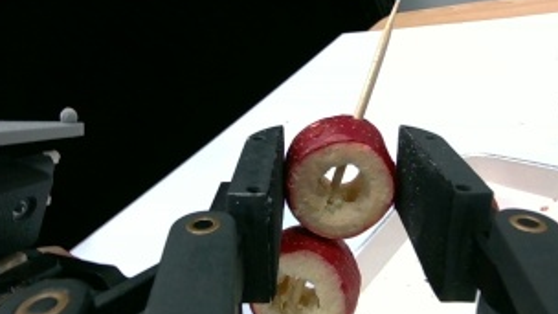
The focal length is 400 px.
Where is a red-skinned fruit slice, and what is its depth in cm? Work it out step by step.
Position in the image: (338, 212)
Opposite edges: (339, 116), (339, 237)
Size in the image = 237 − 116 = 121 px
Real size ≈ 2.6 cm
Depth = focal length × real size ÷ size in the image = 400 × 2.6 ÷ 121 = 8.6 cm
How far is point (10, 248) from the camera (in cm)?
12.8
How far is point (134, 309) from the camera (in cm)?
6.4
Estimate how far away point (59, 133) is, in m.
0.140
